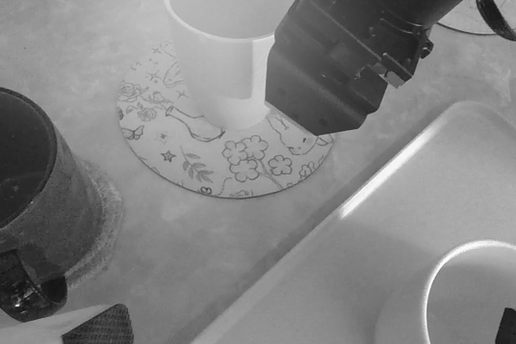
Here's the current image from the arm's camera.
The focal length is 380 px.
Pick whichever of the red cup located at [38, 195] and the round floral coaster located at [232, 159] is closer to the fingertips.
the red cup
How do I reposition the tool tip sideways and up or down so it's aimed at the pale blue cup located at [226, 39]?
5.0 cm left, 4.0 cm up
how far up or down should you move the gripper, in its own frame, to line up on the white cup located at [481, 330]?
11.4 cm down
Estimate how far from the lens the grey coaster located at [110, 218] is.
25.5 cm
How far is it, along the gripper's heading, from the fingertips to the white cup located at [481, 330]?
8.7 cm
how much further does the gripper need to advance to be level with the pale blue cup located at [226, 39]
15.4 cm
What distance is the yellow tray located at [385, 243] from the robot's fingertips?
19.5 cm
